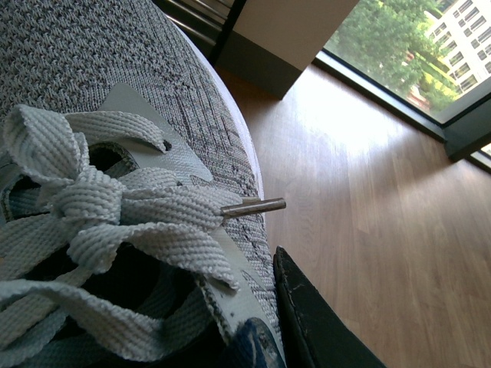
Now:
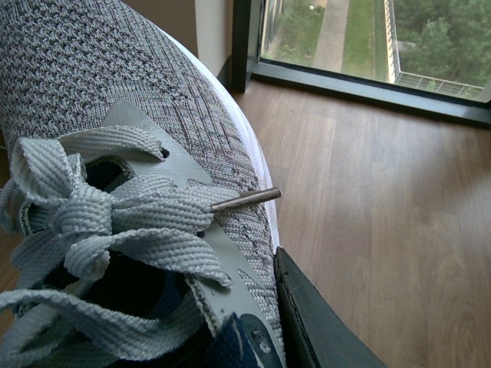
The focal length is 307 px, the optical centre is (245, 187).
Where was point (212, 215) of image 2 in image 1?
moved
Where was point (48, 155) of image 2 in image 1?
moved
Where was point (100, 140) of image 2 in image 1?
moved
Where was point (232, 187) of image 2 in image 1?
moved
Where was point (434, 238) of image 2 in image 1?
[332, 256]
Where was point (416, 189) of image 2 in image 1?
[321, 203]
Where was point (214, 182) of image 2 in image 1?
moved
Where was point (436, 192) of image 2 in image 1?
[338, 208]
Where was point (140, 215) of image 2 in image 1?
moved
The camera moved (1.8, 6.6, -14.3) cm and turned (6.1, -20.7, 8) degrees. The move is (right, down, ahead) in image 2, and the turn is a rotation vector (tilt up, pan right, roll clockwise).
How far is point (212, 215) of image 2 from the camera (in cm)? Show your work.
Match in image 1: it moved, so can't triangulate
Estimated depth ≈ 7.4 cm
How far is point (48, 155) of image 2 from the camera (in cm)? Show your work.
Match in image 1: it moved, so can't triangulate
Estimated depth ≈ 7.0 cm
